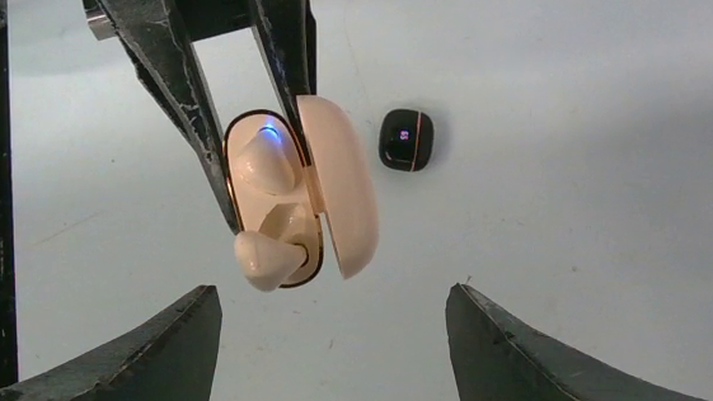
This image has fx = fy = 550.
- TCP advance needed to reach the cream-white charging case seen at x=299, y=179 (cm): 3
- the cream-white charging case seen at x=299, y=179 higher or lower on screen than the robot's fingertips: higher
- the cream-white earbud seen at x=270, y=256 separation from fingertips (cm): 2
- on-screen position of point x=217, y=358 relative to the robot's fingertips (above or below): below
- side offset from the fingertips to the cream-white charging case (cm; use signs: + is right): -1
